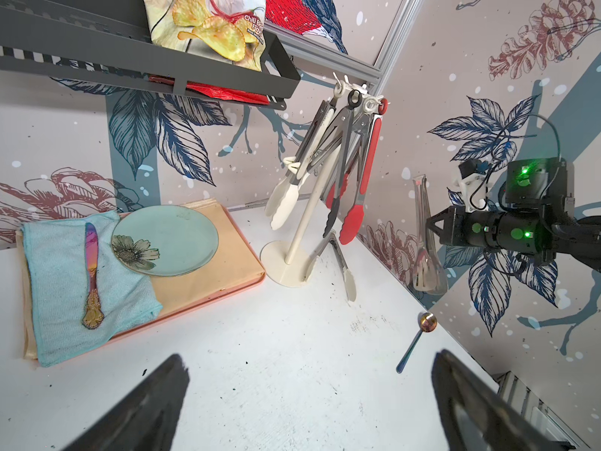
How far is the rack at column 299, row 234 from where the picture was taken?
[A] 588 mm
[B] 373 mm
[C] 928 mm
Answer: A
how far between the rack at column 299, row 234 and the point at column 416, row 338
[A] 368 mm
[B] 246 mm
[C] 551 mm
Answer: A
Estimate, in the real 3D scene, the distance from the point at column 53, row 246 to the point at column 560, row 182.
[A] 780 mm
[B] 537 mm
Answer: A
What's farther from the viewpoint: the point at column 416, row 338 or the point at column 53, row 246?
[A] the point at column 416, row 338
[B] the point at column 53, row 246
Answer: A
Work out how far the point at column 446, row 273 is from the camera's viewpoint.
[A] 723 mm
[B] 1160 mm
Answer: A
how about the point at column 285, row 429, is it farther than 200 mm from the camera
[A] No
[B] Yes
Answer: B
